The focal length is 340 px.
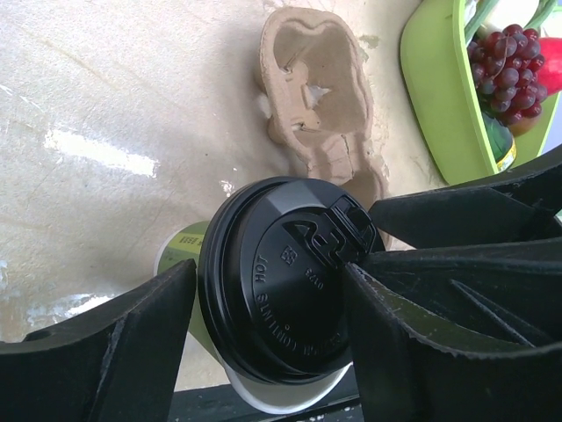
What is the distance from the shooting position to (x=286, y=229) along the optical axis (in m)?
0.131

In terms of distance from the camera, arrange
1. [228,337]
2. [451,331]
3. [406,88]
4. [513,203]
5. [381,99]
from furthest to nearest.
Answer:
[406,88], [381,99], [513,203], [228,337], [451,331]

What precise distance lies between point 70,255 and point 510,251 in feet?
0.678

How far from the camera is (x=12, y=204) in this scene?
0.166 metres

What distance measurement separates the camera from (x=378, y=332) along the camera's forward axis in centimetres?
9.2

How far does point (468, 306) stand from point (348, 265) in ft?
0.159

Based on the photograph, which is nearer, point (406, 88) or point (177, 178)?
point (177, 178)

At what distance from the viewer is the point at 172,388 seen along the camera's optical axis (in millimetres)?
117

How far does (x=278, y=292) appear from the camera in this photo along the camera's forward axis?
4.92 inches

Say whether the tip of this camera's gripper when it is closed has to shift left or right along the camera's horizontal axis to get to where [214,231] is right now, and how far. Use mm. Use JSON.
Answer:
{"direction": "left", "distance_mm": 18}

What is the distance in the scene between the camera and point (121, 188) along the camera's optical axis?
0.199 m

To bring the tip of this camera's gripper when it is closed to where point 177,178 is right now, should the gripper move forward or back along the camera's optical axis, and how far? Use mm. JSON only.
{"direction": "forward", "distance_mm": 73}

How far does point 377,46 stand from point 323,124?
0.132 meters

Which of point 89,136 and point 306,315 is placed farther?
point 89,136

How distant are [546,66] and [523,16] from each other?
69mm

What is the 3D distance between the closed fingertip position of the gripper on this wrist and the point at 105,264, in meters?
0.106

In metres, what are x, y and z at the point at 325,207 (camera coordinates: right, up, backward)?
(0.016, 0.002, -0.143)

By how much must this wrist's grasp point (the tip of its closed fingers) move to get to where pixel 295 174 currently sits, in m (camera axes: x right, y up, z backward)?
(0.015, 0.057, -0.139)

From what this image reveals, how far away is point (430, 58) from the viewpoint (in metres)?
0.342

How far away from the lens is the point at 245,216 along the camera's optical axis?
0.413 feet

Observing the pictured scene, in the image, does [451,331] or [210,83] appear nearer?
[451,331]

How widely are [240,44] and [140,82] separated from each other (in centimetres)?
8.2

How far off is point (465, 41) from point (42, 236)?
372mm

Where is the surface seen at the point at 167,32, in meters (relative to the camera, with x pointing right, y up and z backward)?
(-0.075, 0.114, -0.213)

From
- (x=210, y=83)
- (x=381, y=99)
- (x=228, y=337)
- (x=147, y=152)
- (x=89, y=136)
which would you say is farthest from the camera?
(x=381, y=99)

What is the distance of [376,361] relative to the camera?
95 mm

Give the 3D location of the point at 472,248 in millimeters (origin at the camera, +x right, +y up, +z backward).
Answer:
(71, -13, -129)
